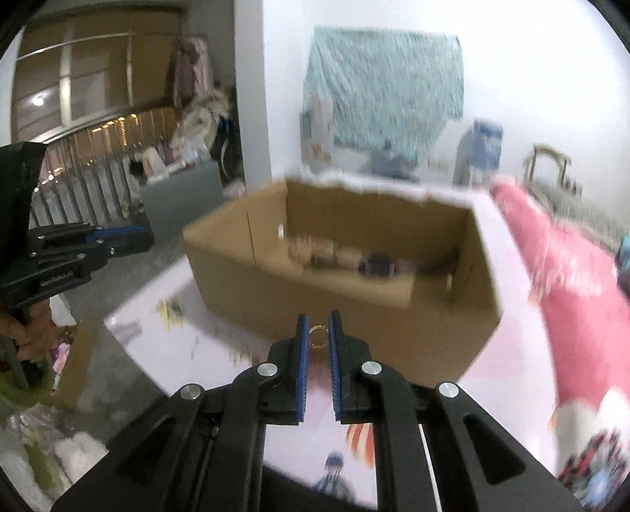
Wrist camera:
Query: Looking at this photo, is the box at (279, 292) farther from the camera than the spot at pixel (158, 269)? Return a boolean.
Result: false
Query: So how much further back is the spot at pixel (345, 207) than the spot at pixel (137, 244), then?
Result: 21.1 cm
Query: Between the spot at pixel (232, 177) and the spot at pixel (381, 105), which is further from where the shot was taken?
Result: the spot at pixel (232, 177)
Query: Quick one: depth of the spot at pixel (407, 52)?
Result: 139.5 cm
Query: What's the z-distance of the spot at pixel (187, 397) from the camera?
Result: 5.9 cm
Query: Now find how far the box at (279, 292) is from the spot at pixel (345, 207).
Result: 21.7 cm
